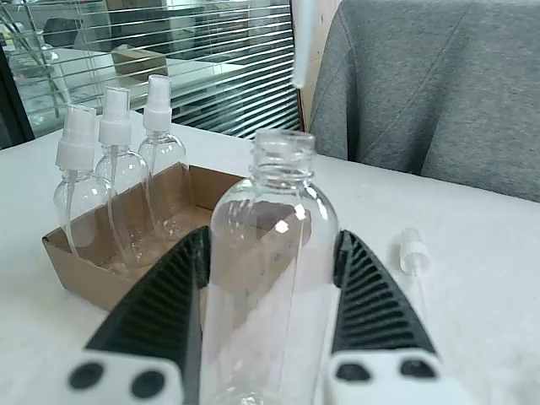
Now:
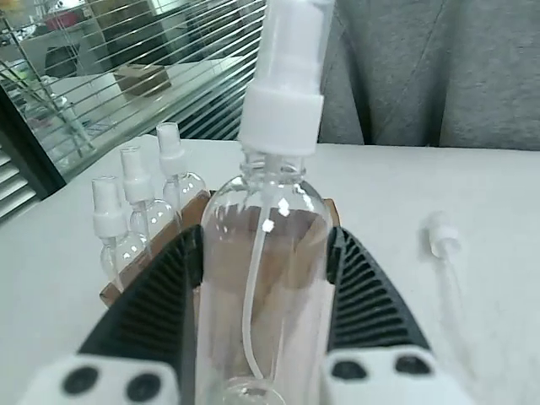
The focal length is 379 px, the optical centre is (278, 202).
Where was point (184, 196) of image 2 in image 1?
[161, 157]
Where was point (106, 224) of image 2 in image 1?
[73, 155]
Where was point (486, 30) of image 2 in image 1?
[485, 71]
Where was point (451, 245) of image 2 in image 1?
[420, 262]
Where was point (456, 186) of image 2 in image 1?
[431, 213]
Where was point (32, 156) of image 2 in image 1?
[6, 102]
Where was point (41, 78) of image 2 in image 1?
[37, 29]
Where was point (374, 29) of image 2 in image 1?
[380, 51]
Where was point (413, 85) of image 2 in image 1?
[406, 113]
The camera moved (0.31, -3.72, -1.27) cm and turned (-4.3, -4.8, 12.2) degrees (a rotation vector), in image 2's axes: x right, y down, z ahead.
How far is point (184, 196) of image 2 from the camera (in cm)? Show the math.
Same point in image 1: (161, 157)
Lens distortion: small
With the camera's turn undone = (161, 157) rotated by (4.3, 4.8, -12.2) degrees = (184, 152)
Parallax in y = 152 - 196 = -44 px
Pixels from centre = 152 - 202 = -50 px
Depth = (focal length * move down - pixels from centre * move ahead) / parallax = (379 * (-3.72) - (-50) * (-1.27)) / (-44) = (-1409.88 - 63.5) / (-44) = -1473.38 / (-44) = 33.5 cm
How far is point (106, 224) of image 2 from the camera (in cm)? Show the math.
Same point in image 1: (73, 155)
Lens distortion: small
With the camera's turn undone = (73, 155) rotated by (4.3, 4.8, -12.2) degrees = (103, 168)
Parallax in y = 168 - 224 = -56 px
Pixels from centre = 168 - 202 = -34 px
Depth = (focal length * move down - pixels from centre * move ahead) / parallax = (379 * (-3.72) - (-34) * (-1.27)) / (-56) = (-1409.88 - 43.18) / (-56) = -1453.06 / (-56) = 25.9 cm
